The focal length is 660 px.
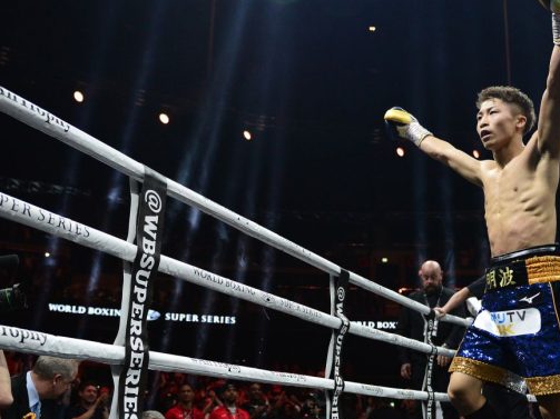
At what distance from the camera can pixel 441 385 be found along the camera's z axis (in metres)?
4.54

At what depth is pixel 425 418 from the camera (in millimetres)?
3942

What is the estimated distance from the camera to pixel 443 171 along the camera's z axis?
17813 mm

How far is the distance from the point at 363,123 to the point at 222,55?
15.0ft

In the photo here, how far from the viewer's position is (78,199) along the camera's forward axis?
1551cm

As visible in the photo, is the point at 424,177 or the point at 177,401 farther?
the point at 424,177

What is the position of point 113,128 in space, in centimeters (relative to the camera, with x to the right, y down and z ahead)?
(-390, -190, 1584)

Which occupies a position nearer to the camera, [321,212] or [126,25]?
[126,25]

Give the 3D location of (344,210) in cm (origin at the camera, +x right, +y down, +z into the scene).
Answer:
(181, 3, 1844)

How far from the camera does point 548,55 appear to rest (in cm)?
1400

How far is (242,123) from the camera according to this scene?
1652cm

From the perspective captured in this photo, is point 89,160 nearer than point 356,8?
No

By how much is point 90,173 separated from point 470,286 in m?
13.3

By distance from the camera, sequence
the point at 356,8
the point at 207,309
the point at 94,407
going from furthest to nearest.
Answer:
the point at 207,309
the point at 356,8
the point at 94,407

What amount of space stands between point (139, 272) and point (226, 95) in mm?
14249

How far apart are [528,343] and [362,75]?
533 inches

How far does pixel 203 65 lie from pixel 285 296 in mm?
6010

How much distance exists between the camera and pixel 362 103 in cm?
1659

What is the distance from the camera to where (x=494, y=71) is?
1466 cm

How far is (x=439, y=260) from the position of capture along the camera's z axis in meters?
17.5

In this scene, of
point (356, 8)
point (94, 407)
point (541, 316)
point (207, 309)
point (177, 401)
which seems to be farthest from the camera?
point (207, 309)

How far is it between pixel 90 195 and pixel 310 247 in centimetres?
578

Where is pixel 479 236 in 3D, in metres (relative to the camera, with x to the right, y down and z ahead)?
(5.38, 0.72, 17.65)
